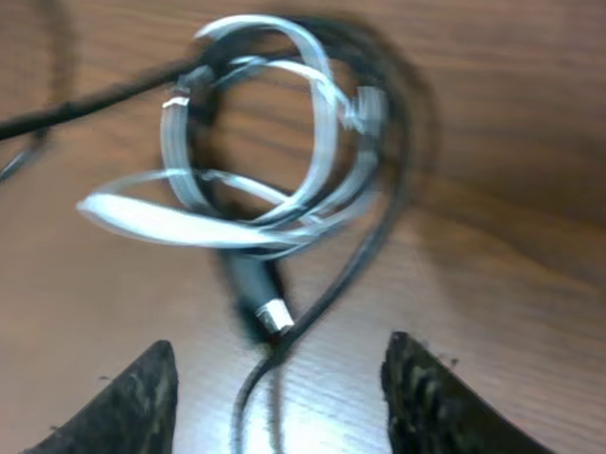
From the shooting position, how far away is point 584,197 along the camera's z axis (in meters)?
0.179

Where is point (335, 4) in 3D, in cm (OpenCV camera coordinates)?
(1.5, -10.6, 21.8)

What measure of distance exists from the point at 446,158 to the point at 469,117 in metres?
0.019

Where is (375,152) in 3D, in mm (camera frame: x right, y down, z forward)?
(31, -33, 203)

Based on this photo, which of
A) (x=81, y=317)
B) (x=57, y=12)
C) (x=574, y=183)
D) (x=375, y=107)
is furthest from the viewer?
(x=57, y=12)

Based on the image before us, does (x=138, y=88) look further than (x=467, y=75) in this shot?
Yes

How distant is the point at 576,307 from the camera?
6.88 inches

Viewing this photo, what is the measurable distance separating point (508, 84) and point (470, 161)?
3.5 centimetres

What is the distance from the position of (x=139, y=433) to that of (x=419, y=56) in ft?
0.609

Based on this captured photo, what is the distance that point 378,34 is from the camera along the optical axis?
210mm

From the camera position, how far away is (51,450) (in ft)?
0.194

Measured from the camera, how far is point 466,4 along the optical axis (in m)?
0.201

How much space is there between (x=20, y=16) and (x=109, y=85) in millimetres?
98

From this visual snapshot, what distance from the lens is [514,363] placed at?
17.8cm

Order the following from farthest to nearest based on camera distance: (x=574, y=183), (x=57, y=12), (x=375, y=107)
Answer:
(x=57, y=12) → (x=375, y=107) → (x=574, y=183)

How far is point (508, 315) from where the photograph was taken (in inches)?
7.11

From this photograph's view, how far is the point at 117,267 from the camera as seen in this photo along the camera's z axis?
234 mm

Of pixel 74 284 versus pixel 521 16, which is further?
pixel 74 284

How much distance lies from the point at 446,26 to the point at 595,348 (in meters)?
0.140

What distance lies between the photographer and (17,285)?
252 millimetres

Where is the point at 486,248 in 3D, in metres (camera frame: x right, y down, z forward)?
(0.071, 0.009, 0.186)

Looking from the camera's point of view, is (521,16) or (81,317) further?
(81,317)

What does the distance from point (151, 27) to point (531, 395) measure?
253mm
